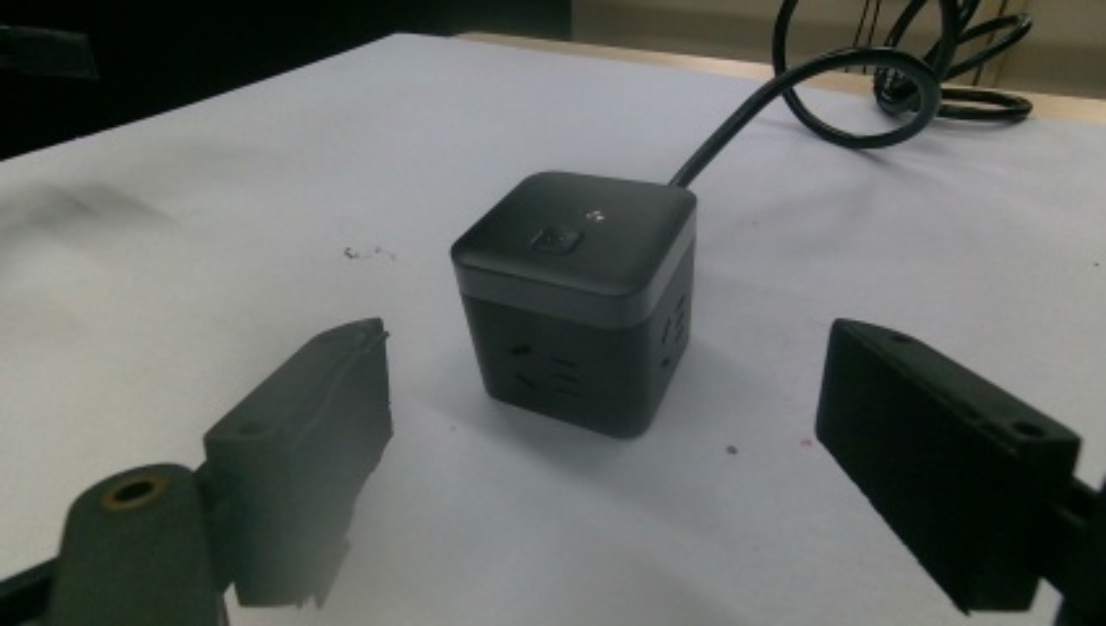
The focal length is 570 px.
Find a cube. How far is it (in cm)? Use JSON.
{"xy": [575, 301], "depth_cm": 14.6}
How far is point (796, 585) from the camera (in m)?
0.136
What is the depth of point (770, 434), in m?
0.171
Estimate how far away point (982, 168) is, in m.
0.278
